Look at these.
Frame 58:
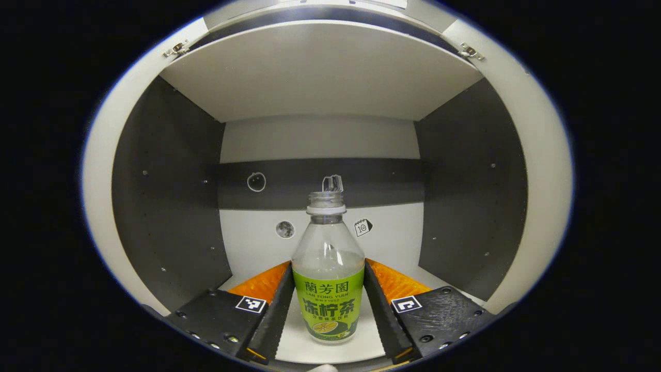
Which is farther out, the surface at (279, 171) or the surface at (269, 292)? the surface at (279, 171)
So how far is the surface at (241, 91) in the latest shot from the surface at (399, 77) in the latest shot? about 10.4in
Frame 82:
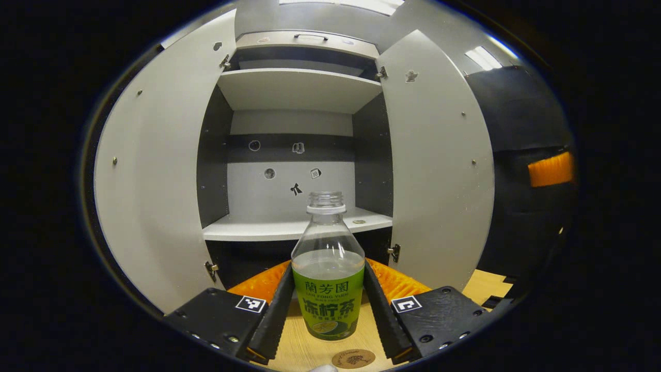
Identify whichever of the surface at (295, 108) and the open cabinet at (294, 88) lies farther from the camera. the surface at (295, 108)
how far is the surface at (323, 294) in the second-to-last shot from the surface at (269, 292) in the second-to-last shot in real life about 1.7in
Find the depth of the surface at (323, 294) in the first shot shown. about 4.1in
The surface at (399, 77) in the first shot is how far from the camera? about 7.7in
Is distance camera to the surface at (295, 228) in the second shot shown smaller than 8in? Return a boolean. false
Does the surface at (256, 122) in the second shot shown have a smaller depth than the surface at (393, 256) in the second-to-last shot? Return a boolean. false
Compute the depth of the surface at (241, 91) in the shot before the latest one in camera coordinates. about 8.1in
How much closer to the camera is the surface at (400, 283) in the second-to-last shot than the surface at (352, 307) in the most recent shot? 0.9in
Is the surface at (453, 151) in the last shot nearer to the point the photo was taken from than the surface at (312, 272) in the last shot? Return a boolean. false
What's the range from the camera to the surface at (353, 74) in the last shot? about 20.3in
